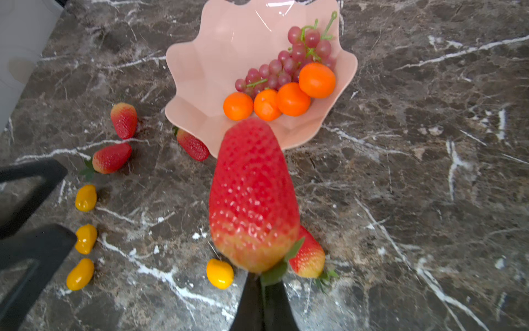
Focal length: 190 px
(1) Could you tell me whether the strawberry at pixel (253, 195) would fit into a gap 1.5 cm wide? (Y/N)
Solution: N
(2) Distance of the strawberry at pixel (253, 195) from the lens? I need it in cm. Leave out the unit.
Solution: 7.0
